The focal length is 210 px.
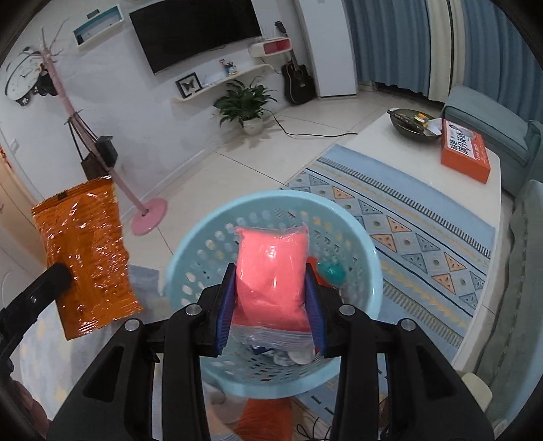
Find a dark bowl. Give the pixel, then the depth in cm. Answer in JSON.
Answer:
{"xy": [412, 125], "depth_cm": 63.9}

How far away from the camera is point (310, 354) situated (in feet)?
0.82

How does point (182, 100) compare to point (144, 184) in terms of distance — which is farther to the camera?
point (144, 184)

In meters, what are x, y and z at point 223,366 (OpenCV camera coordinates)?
(-0.055, 0.166, 0.191)

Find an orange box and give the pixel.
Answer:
(465,152)

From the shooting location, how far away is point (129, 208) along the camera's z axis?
1479 millimetres

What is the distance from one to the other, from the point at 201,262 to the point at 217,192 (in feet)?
3.85

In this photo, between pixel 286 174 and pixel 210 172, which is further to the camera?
pixel 210 172

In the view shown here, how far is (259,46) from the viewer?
1415 mm

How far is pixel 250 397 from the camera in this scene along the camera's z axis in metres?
0.14

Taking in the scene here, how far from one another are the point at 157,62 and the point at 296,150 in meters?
1.29

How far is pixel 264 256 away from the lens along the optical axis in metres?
0.11

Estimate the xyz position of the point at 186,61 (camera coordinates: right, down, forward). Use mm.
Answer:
(-680, -1273, 1210)

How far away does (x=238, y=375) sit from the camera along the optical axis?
0.583ft

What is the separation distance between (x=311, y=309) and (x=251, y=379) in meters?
0.15

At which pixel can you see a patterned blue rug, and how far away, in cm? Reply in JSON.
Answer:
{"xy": [424, 237], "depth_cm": 44.4}

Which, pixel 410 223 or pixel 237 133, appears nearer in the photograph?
pixel 410 223

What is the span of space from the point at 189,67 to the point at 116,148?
34.01 inches

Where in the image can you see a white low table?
(489, 217)

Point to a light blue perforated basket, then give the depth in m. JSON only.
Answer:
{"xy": [360, 251], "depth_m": 0.224}

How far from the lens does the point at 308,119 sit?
1.80 meters

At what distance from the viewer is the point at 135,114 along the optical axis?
1.18 m
